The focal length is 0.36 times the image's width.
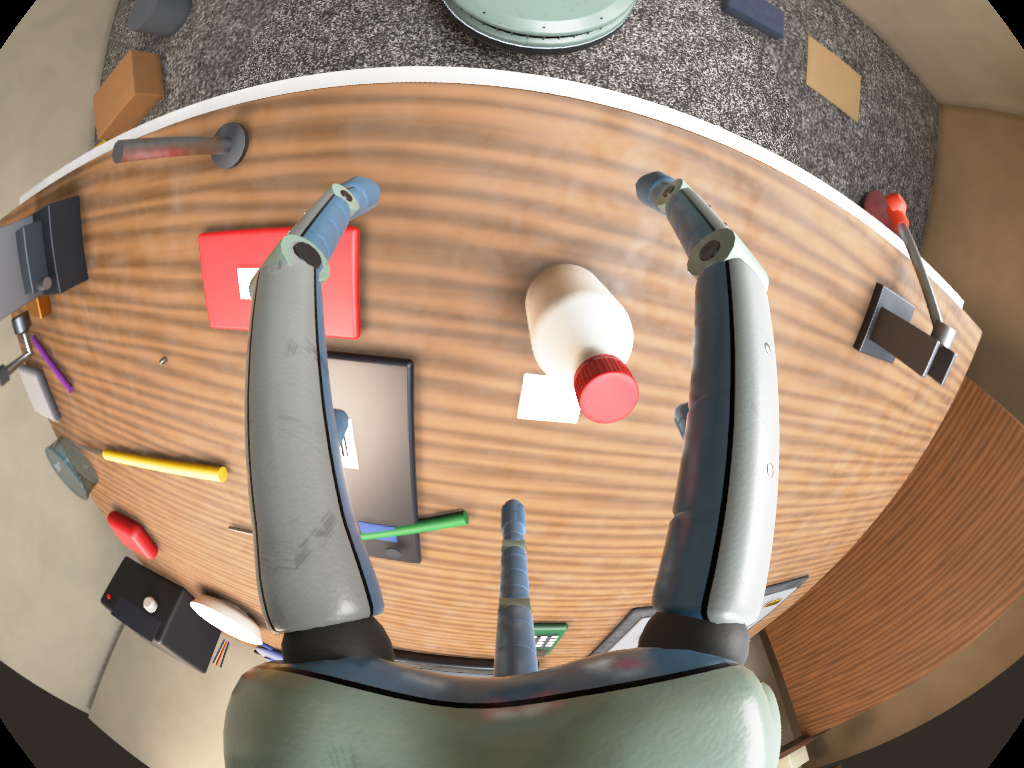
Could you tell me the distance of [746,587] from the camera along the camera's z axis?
1.28 inches

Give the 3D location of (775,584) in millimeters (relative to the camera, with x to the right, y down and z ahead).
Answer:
(629, 478, 629)

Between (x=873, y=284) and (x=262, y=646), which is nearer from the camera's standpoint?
(x=873, y=284)

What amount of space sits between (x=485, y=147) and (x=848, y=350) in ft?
1.536

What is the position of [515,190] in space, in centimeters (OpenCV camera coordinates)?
(0.3, -14.7, 25.3)

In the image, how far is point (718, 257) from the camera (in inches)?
2.45

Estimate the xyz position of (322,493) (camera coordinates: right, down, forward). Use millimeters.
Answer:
(-24, 14, 41)

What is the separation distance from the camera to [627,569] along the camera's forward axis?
518 millimetres

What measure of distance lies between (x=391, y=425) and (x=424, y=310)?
122 millimetres

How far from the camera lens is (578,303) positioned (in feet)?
0.677

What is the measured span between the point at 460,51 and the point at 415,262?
0.874 m

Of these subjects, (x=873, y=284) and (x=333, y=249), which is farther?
(x=873, y=284)

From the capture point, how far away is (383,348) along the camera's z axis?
31.8 centimetres

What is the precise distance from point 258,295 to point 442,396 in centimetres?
29.2

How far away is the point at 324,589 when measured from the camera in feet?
0.109

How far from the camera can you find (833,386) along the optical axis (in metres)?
0.350

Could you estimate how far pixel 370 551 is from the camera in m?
0.464

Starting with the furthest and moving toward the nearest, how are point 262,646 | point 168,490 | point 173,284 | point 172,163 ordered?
point 262,646 > point 168,490 > point 173,284 > point 172,163

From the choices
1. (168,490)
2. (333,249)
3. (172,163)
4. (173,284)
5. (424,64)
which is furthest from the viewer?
(424,64)

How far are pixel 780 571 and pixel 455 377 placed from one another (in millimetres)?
830

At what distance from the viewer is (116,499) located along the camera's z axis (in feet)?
1.592

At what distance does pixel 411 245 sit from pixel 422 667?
37.01 inches

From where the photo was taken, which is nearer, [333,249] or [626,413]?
[333,249]
